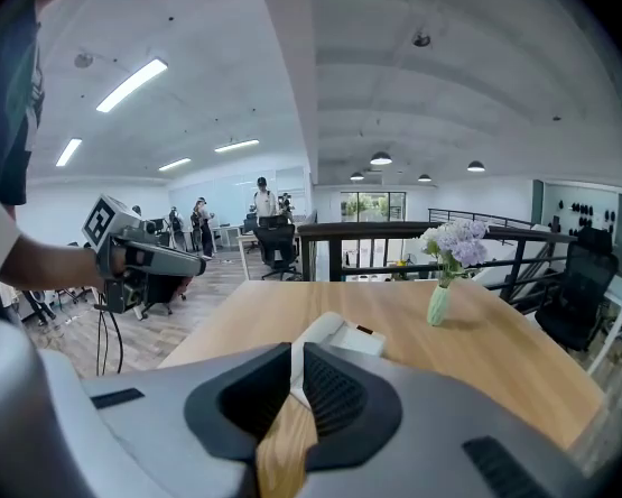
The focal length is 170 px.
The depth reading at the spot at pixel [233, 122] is three hundred fifty-seven centimetres.
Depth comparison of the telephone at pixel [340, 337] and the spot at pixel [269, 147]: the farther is the spot at pixel [269, 147].
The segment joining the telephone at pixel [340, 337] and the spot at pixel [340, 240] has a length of fifty-one centimetres.
